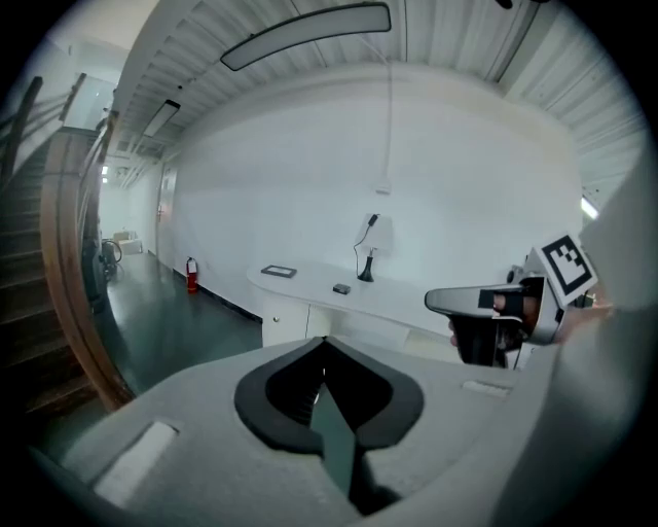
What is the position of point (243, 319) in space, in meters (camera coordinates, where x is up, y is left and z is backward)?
(-0.617, 0.882, -1.467)

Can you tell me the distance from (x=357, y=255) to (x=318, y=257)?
0.935 feet

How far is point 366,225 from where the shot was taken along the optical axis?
2.553 feet

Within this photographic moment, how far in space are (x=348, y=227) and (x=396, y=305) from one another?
611 mm

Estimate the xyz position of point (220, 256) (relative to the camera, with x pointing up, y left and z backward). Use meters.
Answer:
(0.047, 1.163, -1.508)

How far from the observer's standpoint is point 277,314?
2.159 feet

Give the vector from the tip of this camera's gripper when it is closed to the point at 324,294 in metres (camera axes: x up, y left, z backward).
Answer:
(-0.082, 0.018, -0.501)

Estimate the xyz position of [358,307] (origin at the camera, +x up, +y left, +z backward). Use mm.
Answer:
(-167, -114, -544)

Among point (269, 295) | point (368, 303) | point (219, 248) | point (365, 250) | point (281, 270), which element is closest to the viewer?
point (368, 303)

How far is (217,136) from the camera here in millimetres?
1371

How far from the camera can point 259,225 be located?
1.274m

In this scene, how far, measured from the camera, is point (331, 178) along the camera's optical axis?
102.1cm

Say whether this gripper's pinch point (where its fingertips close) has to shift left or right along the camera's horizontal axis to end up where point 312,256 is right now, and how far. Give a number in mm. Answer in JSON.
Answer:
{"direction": "left", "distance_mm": 118}

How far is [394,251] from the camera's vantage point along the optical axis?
0.952 m

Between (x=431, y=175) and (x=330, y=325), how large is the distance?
1.106 meters

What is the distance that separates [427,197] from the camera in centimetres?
83.9

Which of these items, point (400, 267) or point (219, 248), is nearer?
point (400, 267)

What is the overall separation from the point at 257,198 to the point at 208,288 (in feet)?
4.433

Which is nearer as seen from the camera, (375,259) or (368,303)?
(368,303)

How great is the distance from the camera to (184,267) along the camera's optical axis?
1.868m

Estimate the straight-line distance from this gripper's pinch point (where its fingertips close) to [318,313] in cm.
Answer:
60.5

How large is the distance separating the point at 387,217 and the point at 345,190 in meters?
0.396

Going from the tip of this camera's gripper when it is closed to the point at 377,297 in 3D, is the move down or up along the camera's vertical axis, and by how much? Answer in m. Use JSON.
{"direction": "down", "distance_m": 0.108}

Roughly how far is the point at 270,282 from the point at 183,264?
229.6cm

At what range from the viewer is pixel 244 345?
3.736 feet

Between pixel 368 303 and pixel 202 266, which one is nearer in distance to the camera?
pixel 368 303

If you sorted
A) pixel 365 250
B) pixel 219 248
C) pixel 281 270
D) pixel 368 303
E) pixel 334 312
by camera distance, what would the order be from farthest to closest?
pixel 219 248 > pixel 334 312 > pixel 365 250 > pixel 281 270 > pixel 368 303
